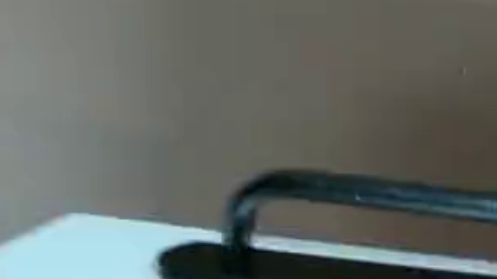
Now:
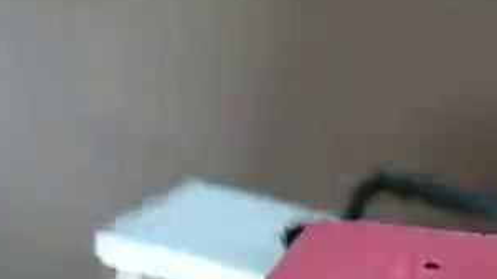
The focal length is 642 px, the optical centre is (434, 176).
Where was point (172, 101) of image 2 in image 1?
[48, 45]
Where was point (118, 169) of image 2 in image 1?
[6, 138]
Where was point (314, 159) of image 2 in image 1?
[220, 77]
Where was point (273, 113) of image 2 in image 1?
[162, 33]
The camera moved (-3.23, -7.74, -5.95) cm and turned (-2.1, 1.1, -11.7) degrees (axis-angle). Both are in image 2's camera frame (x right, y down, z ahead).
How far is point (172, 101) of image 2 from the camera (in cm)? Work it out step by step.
Match in image 1: (48, 45)
Lens distortion: too large to triangulate
Depth by eye ≈ 39.0 cm
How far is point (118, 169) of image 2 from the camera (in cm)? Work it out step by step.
Match in image 1: (6, 138)
Lens distortion: too large to triangulate
Depth by eye ≈ 40.2 cm
